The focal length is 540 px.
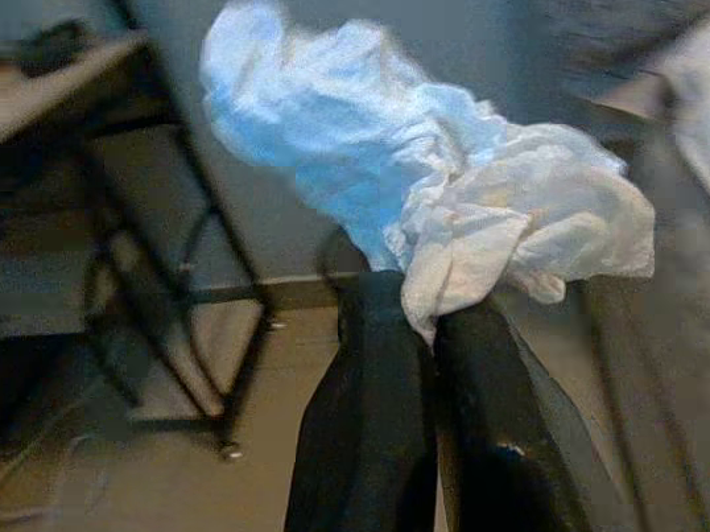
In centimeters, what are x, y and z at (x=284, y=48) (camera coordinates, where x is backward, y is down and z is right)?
(-12.4, -5.0, -1.6)

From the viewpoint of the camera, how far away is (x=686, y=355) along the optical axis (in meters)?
0.55

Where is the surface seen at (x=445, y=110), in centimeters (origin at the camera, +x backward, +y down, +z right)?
(-11.3, -3.3, 1.9)

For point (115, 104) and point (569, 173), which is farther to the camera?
point (115, 104)

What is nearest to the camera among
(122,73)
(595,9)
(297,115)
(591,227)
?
(591,227)

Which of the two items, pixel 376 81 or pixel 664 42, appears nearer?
pixel 376 81

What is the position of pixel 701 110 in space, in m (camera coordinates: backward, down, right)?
(-0.509, -0.153, 0.340)

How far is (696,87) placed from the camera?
52.4 centimetres

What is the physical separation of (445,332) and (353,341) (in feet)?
0.04

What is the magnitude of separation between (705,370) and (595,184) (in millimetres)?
523

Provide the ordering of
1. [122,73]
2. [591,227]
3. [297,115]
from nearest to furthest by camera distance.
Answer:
1. [591,227]
2. [297,115]
3. [122,73]

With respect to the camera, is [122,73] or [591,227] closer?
[591,227]

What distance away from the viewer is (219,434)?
1.01 meters

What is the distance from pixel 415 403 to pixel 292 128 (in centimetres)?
7.2

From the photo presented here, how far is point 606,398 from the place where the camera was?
90.8 cm

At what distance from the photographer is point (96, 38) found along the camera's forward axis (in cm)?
91.7

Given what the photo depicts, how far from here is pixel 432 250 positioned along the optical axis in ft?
0.27

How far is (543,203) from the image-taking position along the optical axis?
0.307ft

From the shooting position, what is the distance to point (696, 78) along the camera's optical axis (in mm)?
529

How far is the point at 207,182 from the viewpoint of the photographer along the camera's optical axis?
105.7 centimetres

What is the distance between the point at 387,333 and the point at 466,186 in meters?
0.04

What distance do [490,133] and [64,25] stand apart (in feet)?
3.32

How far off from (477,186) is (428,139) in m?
0.02
